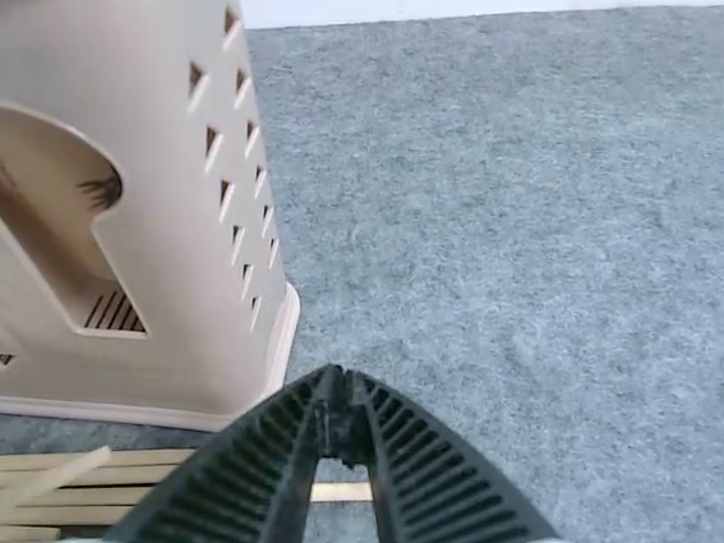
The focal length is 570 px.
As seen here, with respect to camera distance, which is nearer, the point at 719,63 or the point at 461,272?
the point at 461,272

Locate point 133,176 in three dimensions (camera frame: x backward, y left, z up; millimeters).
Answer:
(-123, 48, 20)

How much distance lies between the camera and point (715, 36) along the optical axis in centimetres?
39.5

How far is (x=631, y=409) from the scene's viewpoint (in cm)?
20.8

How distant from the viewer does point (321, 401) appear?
115 mm

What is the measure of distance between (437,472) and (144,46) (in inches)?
3.58

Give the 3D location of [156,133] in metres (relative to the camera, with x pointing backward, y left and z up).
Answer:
(-0.118, 0.041, 0.028)

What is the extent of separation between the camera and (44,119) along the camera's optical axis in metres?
0.111

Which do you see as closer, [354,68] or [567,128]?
[567,128]

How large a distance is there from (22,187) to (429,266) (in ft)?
0.542

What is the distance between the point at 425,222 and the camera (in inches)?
10.93

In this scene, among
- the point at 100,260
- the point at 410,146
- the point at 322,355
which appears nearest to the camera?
the point at 100,260

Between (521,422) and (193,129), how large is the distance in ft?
0.491

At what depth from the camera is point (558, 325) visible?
0.235 metres

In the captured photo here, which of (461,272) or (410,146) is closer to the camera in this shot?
(461,272)

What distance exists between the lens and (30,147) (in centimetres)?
12.3

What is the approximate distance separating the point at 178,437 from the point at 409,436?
5.15 inches

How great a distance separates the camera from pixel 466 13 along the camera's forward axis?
423mm

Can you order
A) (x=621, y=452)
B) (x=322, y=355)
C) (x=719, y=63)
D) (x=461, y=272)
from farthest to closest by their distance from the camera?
(x=719, y=63) → (x=461, y=272) → (x=322, y=355) → (x=621, y=452)

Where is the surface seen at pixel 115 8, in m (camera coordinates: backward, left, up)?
(-0.099, 0.041, 0.044)

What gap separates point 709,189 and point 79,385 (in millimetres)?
298

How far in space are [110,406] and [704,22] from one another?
45.5cm

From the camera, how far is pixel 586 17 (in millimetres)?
420
